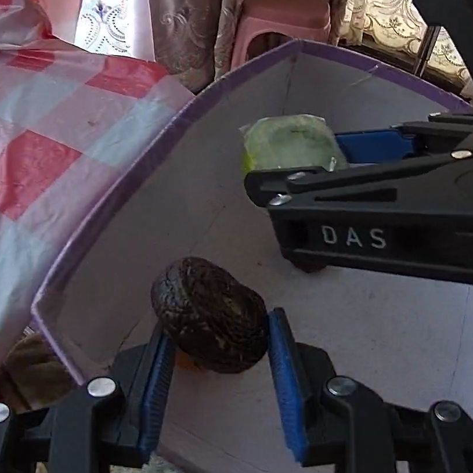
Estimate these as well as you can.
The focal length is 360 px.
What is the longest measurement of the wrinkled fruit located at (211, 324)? It's 4.0 centimetres long.
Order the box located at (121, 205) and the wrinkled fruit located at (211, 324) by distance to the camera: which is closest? The wrinkled fruit is nearer the lens.
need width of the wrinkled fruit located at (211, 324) That'd be about 2.9 centimetres.
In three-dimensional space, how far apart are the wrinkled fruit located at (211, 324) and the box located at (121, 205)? About 9.6 centimetres, straight-line.
